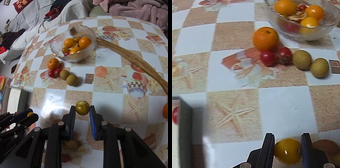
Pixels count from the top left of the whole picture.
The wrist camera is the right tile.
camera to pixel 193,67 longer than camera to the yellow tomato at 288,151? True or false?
True.

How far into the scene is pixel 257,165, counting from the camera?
8.0 cm.

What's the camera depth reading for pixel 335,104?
18.1 cm.

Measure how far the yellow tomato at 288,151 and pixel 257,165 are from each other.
3.3 cm.

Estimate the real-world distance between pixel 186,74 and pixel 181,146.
10.4 cm.

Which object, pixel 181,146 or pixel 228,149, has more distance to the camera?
Pixel 228,149.

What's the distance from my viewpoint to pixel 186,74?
20.0 cm.

